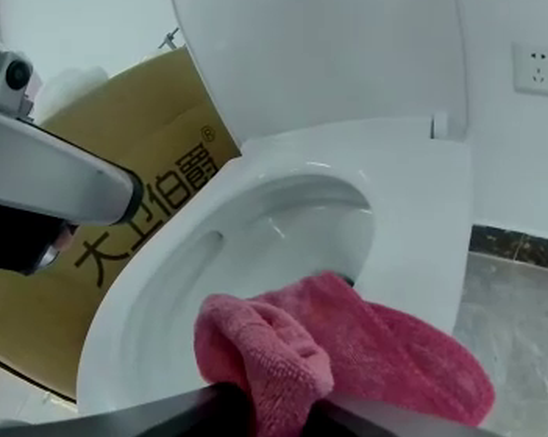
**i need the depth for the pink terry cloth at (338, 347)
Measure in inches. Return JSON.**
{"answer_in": 4.0}

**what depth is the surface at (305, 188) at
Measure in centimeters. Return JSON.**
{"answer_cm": 34.6}

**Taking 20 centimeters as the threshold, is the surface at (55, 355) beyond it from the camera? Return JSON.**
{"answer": true}

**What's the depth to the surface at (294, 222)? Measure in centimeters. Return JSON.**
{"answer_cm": 41.1}

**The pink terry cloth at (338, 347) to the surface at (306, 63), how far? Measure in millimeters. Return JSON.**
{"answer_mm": 315}

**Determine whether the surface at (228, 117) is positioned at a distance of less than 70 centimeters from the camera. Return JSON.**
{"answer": true}

